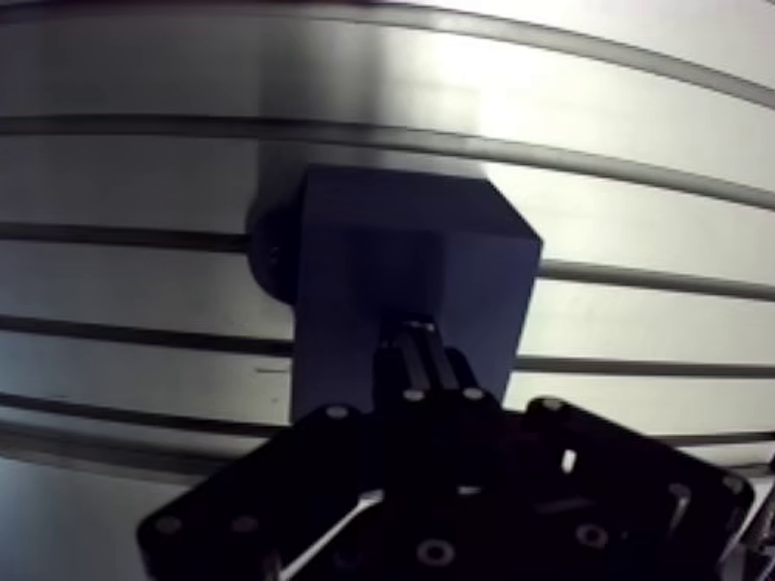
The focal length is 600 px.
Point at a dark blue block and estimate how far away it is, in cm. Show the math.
Pixel: (421, 246)
Edges: (298, 292), (526, 305)
Apparent size = sqrt((526 - 298)^2 + (305 - 292)^2) = 228 px
Actual size: about 7.2 cm
Depth = focal length * actual size / apparent size = 600 * 7.2 / 228 = 18.9 cm
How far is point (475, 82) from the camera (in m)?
0.215
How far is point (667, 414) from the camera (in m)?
0.285
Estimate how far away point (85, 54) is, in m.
0.214
